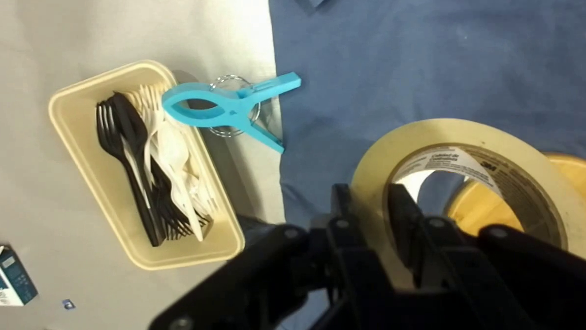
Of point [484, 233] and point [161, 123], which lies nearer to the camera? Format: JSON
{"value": "point [484, 233]"}

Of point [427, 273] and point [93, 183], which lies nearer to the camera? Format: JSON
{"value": "point [427, 273]"}

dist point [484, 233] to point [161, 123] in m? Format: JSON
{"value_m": 0.334}

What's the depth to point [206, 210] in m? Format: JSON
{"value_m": 0.406}

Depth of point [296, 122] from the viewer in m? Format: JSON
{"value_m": 0.358}

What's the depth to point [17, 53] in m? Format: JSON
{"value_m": 0.397}

